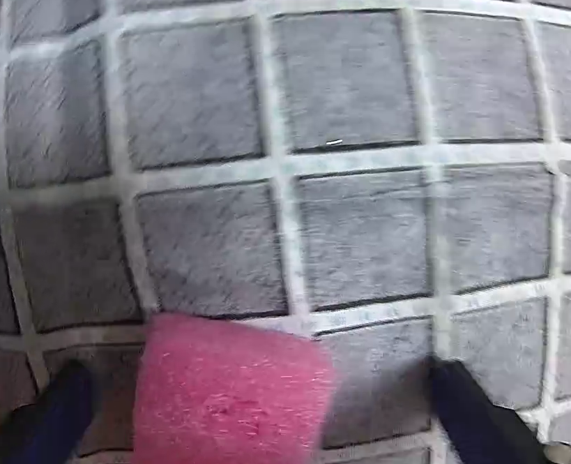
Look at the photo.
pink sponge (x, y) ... [224, 428]
